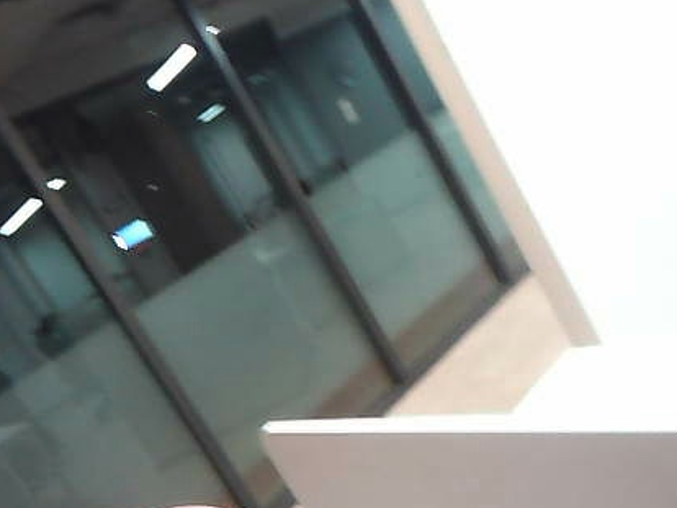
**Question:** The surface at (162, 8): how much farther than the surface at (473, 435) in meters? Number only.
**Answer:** 3.1

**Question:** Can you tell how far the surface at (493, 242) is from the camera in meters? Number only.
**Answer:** 4.6

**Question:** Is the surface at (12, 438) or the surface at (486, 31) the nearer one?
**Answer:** surface at (486, 31)

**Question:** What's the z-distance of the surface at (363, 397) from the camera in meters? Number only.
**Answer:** 3.9

